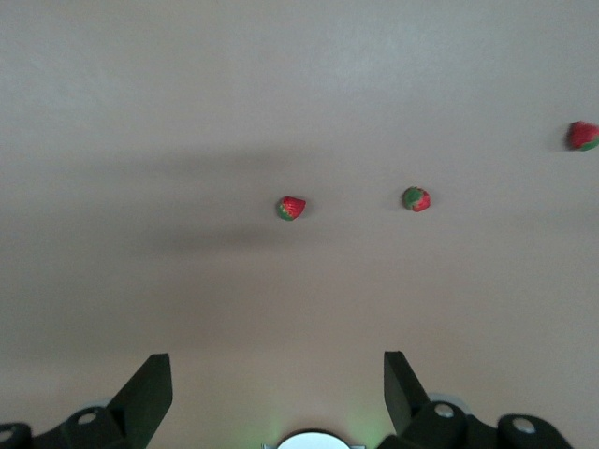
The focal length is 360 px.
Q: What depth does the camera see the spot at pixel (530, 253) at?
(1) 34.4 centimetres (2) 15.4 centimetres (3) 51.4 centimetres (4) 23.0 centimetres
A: 3
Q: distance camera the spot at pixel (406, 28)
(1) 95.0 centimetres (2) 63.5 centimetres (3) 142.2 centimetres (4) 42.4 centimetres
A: 4
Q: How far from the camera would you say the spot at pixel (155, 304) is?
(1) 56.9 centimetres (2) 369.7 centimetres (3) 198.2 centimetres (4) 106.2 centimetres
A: 1
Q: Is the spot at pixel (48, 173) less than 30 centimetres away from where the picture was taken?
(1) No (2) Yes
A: 1
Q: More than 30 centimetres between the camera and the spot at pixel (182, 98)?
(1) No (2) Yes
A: 2
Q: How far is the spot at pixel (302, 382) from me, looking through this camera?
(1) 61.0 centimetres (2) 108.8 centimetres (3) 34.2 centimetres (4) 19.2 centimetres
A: 1
